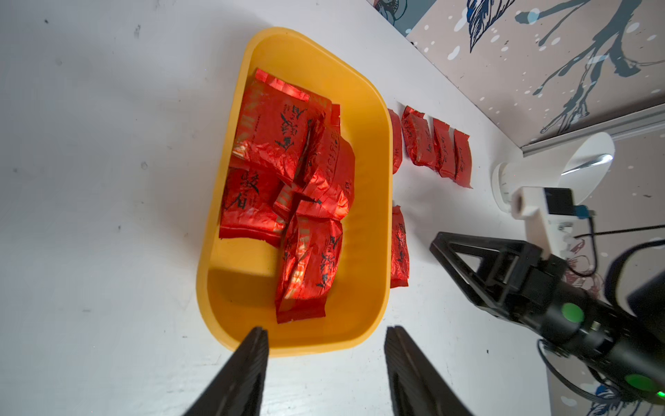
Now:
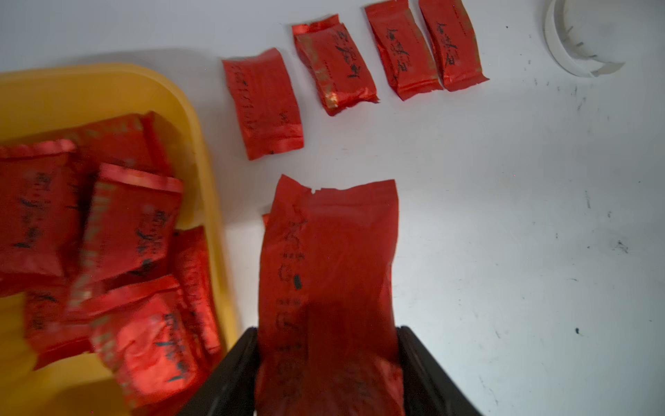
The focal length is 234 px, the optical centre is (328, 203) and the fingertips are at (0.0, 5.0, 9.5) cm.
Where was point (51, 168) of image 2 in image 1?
[300, 107]
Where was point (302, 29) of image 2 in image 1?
[411, 111]
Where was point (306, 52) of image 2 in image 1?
[413, 124]
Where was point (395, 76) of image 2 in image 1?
[440, 161]
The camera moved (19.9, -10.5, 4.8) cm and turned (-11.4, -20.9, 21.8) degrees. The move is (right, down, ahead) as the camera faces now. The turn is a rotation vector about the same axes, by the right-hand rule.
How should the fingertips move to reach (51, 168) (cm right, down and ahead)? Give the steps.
Same point in image 1: (300, 107)
Lens distortion: small
With the camera's turn undone = (300, 107) rotated by (11.4, 20.9, -21.8) degrees = (339, 51)
Parallax in x = 339 - 51 = 288 px
Pixels from centre = 339 - 328 = 11 px
Depth = (focal length × move right - pixels from centre × move ahead) / parallax = (234 × 19.9 - 11 × 4.8) / 288 = (4656.6 - 52.8) / 288 = 4603.8 / 288 = 16.0 cm
Right of the camera ≈ -19.1 cm
Down from the camera ≈ -2.2 cm
Offset = (right, down, depth) - fingertips = (-19.1, -2.2, 16.0) - (0.0, 5.0, 9.5) = (-19.1, -7.2, 6.5) cm
Is that point where the fingertips would close? no
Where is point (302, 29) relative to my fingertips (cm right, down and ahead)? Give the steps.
Same point in image 1: (411, 111)
Lens distortion: small
With the camera's turn undone = (411, 111) rotated by (11.4, 20.9, -21.8) degrees = (475, -30)
Parallax in x = 475 - 302 = 173 px
Pixels from centre = 475 - 328 = 147 px
Depth = (focal length × move right - pixels from centre × move ahead) / parallax = (234 × 19.9 - 147 × 4.8) / 173 = (4656.6 - 705.6) / 173 = 3951 / 173 = 22.8 cm
Right of the camera ≈ -2.5 cm
Down from the camera ≈ -15.9 cm
Offset = (right, down, depth) - fingertips = (-2.5, -15.9, 22.8) - (0.0, 5.0, 9.5) = (-2.5, -20.9, 13.3) cm
Is that point where the fingertips would close? no
